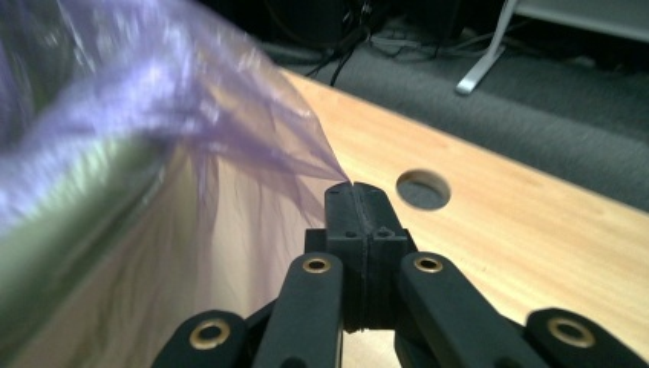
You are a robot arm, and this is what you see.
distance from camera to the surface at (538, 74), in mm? 1585
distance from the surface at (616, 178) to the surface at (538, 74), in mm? 664
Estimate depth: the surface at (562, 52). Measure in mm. 1635
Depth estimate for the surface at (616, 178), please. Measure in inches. 45.6
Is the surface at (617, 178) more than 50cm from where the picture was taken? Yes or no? yes
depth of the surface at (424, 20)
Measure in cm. 162.8
